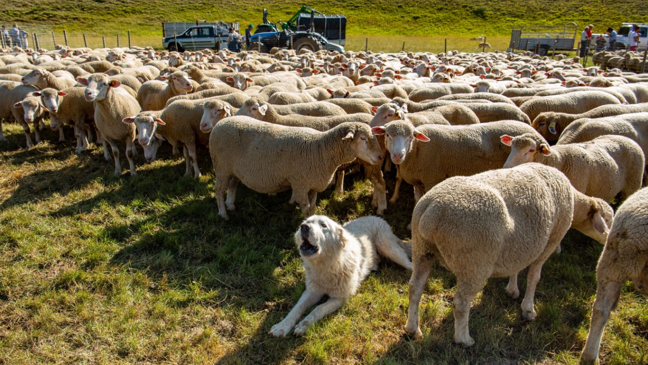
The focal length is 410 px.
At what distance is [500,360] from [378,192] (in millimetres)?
3194

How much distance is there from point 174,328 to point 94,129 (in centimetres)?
743

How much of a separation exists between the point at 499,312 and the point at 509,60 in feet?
73.0

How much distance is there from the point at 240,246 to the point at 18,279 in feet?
7.61

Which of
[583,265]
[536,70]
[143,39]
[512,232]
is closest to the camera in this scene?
[512,232]

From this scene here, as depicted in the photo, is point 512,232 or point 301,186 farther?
point 301,186

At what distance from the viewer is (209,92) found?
8.91m

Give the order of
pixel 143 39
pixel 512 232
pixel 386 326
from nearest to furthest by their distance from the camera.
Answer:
pixel 512 232, pixel 386 326, pixel 143 39

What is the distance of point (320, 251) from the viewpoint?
3885mm

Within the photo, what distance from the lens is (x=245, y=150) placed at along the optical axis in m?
5.70

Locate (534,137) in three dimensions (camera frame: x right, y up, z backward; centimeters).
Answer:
(257, 55, -501)

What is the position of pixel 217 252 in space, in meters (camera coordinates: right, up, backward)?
(-1.29, -0.85, -5.00)

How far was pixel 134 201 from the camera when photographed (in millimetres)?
6219

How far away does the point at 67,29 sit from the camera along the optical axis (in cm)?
4475

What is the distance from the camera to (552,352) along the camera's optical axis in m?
3.55

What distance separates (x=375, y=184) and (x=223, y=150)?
2330 millimetres

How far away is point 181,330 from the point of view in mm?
3785

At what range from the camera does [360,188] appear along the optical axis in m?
7.00

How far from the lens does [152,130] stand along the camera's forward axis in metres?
7.09

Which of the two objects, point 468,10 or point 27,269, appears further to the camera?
point 468,10

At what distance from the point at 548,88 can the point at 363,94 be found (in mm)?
4440

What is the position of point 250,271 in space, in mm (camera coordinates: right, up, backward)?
(-829, -1006, -4645)

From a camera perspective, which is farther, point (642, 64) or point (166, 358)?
point (642, 64)
